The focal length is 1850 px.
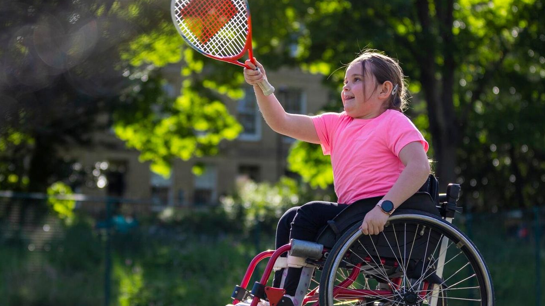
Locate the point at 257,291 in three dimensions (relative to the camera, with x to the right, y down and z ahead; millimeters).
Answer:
(-68, 641, 8565)

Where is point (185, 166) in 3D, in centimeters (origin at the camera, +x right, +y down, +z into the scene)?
(-357, 55, 7625)

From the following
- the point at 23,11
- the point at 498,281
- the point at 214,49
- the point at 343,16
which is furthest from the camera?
the point at 343,16

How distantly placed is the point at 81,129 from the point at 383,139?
2921 cm

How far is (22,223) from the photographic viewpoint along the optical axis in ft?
68.9

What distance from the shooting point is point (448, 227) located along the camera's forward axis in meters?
8.33

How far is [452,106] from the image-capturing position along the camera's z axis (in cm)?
3256

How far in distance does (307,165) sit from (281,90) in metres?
37.1

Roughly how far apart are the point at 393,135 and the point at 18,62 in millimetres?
8783

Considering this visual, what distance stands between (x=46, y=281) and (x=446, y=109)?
1282cm

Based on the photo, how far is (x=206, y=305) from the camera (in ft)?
74.7

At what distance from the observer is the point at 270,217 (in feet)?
81.4

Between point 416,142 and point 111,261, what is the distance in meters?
13.2

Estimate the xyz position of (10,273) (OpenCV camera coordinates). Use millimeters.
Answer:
(-2979, 1368, 20986)

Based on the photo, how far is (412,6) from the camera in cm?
2937

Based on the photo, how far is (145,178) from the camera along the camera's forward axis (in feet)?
247

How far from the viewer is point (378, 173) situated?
890cm

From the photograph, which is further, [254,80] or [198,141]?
[198,141]

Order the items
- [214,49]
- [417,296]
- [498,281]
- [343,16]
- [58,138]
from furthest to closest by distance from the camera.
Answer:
1. [58,138]
2. [343,16]
3. [498,281]
4. [214,49]
5. [417,296]

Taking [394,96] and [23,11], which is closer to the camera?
[394,96]

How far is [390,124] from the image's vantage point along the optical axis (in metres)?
8.90

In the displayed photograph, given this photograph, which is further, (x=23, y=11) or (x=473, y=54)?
(x=473, y=54)

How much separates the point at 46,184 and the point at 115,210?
18737 millimetres
